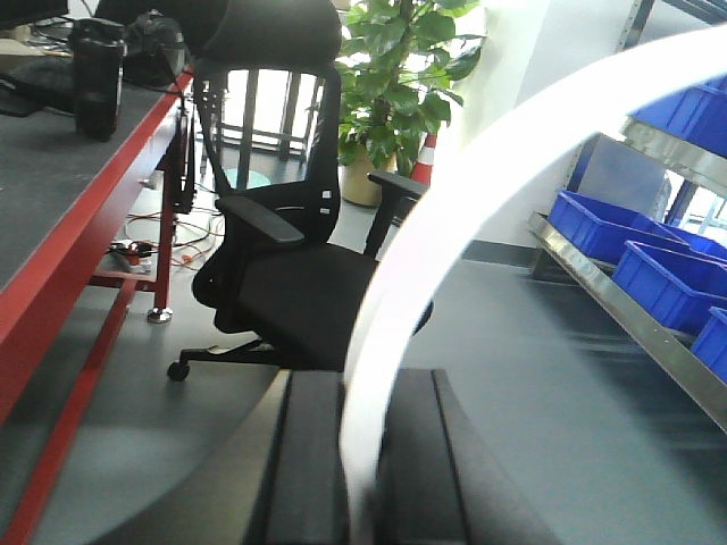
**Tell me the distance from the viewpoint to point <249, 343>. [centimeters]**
164.8

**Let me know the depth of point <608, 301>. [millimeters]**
1974

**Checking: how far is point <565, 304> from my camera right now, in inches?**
99.0

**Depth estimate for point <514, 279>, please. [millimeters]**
2623

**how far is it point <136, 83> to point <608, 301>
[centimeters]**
165.4

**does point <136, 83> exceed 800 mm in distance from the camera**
Yes

